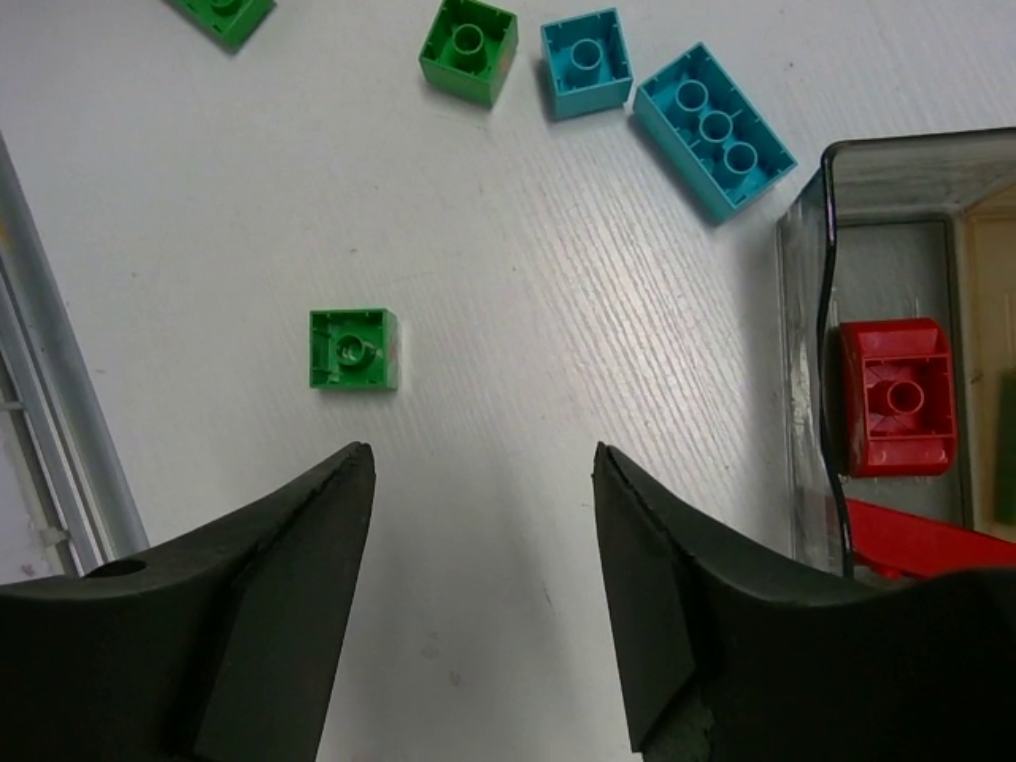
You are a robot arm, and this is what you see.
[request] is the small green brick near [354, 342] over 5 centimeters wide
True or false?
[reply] False.
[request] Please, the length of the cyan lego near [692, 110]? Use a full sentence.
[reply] End to end, the cyan lego near [692, 110] spans about 6.4 centimeters.
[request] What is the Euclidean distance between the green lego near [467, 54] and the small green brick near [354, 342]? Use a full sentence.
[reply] The straight-line distance between the green lego near [467, 54] and the small green brick near [354, 342] is 12.7 centimeters.
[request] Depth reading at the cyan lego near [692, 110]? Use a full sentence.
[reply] Looking through the camera, the cyan lego near [692, 110] is about 24.6 centimeters away.
